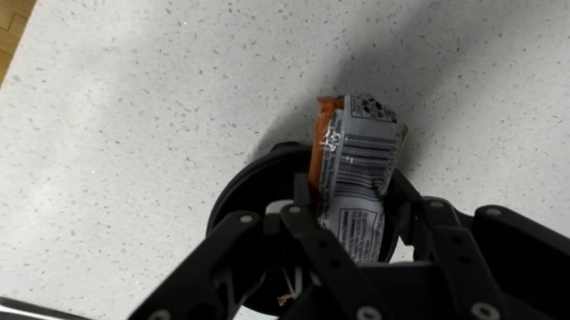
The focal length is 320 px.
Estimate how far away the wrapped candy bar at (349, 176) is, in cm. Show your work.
True size ≈ 3.7 cm
Endpoints: (309, 170), (388, 183)
Size in pixels = √((388 - 309)² + (183 - 170)²) = 80 px
Depth = focal length · true size / size in pixels = 320 · 3.7 / 80 = 14.8 cm
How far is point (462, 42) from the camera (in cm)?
23.4
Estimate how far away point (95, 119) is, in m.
0.212
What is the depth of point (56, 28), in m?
0.190
